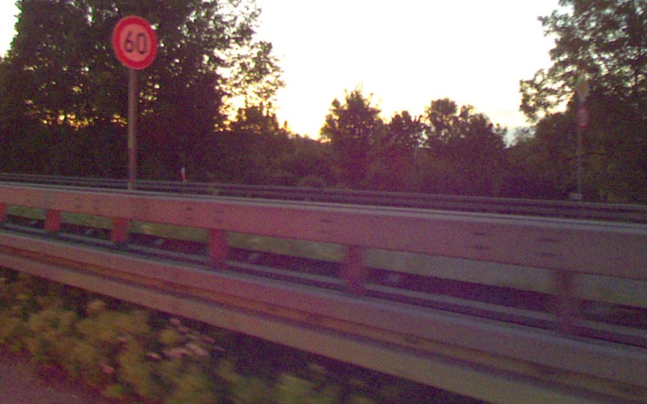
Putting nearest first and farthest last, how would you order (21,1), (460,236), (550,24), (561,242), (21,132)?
(561,242) < (460,236) < (550,24) < (21,1) < (21,132)

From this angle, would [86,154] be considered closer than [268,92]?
No

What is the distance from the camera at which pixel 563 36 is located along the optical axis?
109 ft

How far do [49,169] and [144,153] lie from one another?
10079 mm

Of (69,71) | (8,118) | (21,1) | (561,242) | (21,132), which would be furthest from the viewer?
(21,132)

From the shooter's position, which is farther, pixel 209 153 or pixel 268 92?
pixel 268 92

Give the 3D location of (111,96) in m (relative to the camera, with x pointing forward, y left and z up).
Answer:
(31.05, 9.63, 4.73)

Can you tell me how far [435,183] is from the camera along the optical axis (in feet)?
112

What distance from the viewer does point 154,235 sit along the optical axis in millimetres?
6733

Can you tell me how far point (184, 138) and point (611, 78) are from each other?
69.4ft

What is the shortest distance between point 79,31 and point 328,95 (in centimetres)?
1466

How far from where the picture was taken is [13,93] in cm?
3976

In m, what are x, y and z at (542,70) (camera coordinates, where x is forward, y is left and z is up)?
(33.54, -11.34, 6.57)

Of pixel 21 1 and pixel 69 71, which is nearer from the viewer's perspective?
pixel 69 71

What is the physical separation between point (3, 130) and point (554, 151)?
103 ft

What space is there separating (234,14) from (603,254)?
25.7 metres

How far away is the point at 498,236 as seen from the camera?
598 inches

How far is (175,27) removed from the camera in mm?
34741

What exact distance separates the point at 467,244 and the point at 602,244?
292 cm

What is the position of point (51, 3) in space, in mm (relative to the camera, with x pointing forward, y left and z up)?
(35413, 14232, 10201)

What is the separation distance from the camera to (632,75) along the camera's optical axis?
2915 centimetres

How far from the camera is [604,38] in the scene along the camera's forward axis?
30276 millimetres

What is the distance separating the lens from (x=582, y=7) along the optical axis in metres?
31.0
